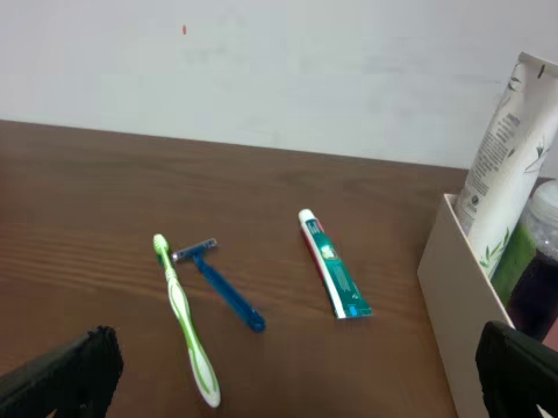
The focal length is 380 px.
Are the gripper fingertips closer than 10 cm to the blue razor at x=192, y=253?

no

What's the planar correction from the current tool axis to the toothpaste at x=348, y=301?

right: 5.0 cm / down: 14.2 cm

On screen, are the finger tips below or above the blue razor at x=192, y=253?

below

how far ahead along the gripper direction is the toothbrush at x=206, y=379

around 10.5 cm

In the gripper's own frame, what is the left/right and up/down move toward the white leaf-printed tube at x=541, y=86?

right: 16.4 cm / up: 3.7 cm

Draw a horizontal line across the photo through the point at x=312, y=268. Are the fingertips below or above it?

below

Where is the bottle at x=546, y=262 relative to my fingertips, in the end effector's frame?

right: 18.6 cm / down: 8.1 cm / forward: 15.6 cm

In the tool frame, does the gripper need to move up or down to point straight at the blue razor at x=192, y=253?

down

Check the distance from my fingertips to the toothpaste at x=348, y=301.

around 23.9 cm

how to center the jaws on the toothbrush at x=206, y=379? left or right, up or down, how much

left: 5.5 cm / down: 14.0 cm

